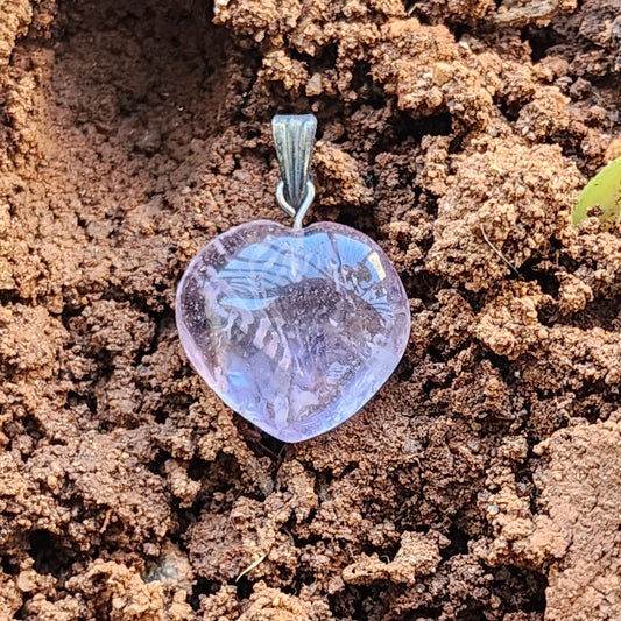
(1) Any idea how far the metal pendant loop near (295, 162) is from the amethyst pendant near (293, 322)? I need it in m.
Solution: Estimated: 0.014 m.
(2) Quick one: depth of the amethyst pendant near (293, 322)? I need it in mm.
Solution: 120 mm from the camera.
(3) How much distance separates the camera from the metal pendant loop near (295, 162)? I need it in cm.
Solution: It's roughly 12.2 cm from the lens.
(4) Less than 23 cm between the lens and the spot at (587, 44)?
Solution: yes
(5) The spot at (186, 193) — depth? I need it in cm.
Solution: Somewhere near 12.8 cm.
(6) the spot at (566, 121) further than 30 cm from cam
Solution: no
